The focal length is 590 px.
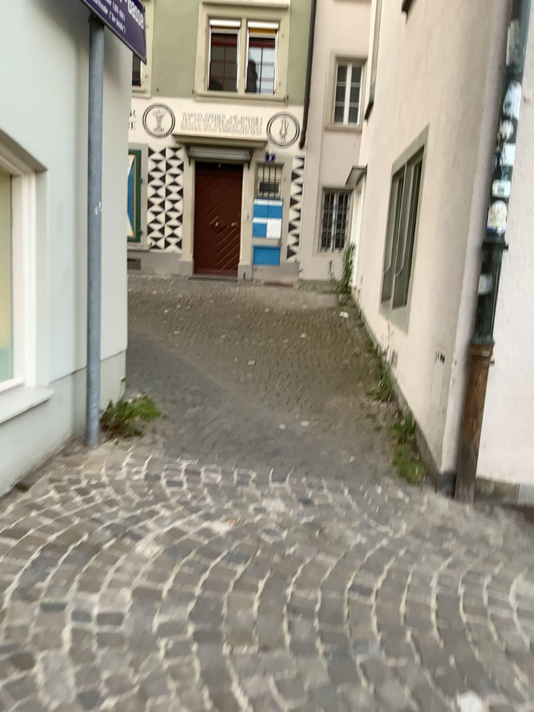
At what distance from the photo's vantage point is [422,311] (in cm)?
423

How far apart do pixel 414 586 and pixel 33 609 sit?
4.89ft

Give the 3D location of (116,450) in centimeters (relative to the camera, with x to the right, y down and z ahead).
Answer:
(-90, 57, 353)

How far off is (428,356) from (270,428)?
49.3 inches

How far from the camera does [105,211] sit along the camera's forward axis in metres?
3.83

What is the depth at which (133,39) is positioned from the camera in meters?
3.42

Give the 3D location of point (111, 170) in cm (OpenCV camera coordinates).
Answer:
(-99, -117, 376)

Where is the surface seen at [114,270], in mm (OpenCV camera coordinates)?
(-1038, -567, 3998)

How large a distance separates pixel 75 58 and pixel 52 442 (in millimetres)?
2048

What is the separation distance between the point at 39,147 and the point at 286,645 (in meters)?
2.50

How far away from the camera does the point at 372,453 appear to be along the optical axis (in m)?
4.03

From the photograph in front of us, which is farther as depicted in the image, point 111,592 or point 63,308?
point 63,308

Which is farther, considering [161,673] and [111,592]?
[111,592]

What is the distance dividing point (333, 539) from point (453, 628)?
2.31 ft

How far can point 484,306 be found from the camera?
10.7 feet

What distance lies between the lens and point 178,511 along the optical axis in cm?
288

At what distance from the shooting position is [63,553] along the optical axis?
2.41 m

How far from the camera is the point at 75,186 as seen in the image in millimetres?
3262

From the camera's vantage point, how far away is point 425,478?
3668 mm

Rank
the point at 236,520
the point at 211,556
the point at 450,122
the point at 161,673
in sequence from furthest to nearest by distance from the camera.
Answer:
the point at 450,122 > the point at 236,520 > the point at 211,556 > the point at 161,673

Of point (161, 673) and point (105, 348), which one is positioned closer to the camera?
point (161, 673)

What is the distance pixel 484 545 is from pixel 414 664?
3.56ft

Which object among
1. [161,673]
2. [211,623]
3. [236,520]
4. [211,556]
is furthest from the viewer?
[236,520]
